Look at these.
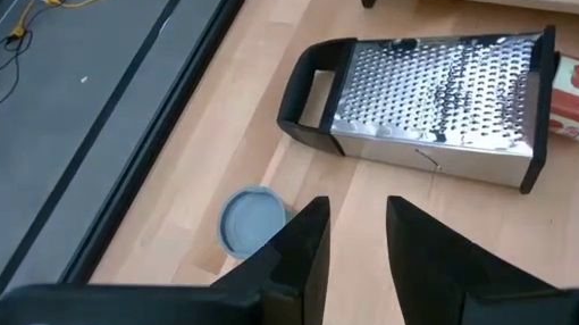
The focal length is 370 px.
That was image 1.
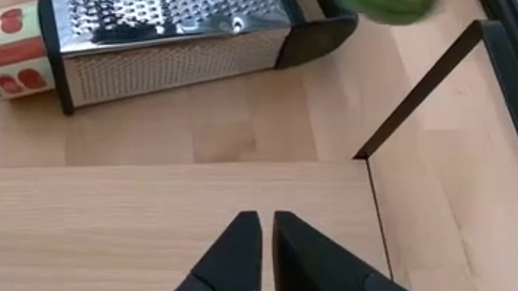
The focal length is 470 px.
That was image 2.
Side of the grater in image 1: right.
